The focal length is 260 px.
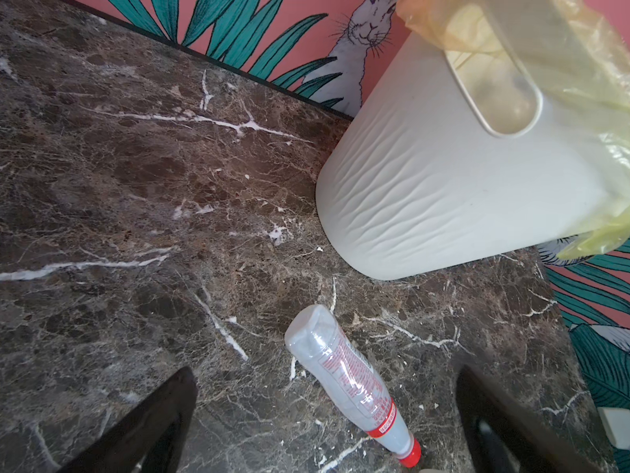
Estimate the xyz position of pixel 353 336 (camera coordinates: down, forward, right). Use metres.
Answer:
(0.122, 0.349, 0.051)

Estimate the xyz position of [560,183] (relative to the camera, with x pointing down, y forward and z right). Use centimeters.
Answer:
(-3.3, 16.7, 16.2)

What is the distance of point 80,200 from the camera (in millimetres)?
267

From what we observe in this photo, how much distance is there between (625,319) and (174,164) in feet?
3.044

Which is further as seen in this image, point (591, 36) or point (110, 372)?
point (110, 372)

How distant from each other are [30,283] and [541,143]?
1.300 feet

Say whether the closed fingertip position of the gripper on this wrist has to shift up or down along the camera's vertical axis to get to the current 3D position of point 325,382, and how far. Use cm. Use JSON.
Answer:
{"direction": "down", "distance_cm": 8.9}

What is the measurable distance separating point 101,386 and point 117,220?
141mm

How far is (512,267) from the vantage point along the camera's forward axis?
0.584m

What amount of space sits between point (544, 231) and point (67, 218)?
0.423 m

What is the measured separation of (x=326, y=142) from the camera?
451 millimetres

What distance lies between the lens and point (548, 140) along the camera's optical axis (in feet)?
0.506

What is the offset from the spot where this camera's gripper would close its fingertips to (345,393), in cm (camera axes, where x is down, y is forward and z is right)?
(9.8, 17.1, 2.8)

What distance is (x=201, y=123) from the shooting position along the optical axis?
355mm

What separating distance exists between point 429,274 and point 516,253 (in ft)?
1.051

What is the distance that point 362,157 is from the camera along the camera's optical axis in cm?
28.3

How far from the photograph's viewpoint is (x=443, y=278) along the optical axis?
46.7 cm

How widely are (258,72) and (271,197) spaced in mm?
237

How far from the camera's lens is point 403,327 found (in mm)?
390

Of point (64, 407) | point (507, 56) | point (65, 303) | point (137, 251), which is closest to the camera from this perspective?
point (507, 56)

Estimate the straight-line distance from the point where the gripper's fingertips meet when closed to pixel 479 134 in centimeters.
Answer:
17.9

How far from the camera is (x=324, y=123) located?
0.466 meters

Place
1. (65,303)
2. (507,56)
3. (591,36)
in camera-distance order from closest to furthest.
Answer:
(591,36) < (507,56) < (65,303)

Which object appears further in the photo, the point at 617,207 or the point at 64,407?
the point at 64,407

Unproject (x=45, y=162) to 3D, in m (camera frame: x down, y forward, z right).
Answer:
(-0.067, 0.265, -0.261)

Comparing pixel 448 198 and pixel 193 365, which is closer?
pixel 448 198

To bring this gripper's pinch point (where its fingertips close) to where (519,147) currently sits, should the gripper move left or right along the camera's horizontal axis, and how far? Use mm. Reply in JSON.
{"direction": "right", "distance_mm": 130}
